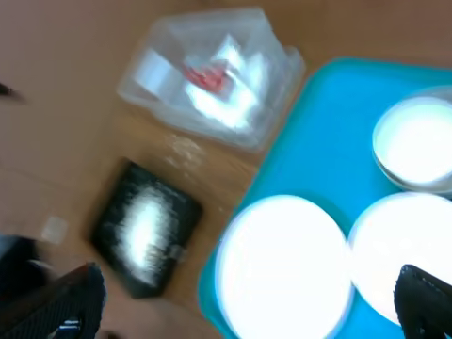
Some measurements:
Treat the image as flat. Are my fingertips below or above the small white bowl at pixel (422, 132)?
Below.
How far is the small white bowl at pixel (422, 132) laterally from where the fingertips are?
Right: 15.0 cm.
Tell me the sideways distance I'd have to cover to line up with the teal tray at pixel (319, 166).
Right: 9.4 cm.
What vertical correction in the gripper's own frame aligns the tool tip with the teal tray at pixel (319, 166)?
Down: 9.8 cm.
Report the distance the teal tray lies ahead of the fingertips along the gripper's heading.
Around 30.6 cm.
